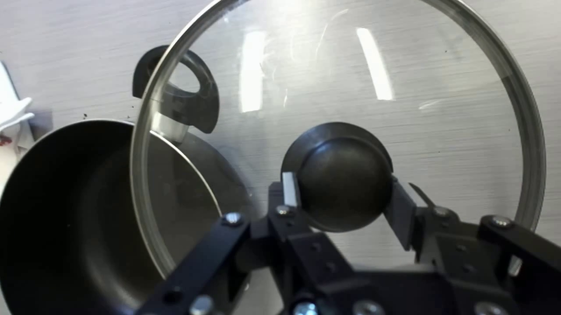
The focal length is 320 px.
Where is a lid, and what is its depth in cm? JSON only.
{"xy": [398, 67], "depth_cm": 31.4}
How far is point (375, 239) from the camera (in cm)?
32.8
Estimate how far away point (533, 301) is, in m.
0.105
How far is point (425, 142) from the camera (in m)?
0.312
